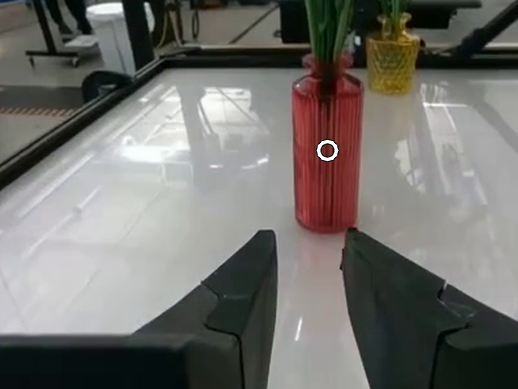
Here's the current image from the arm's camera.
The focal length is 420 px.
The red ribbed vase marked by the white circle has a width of 48 mm.
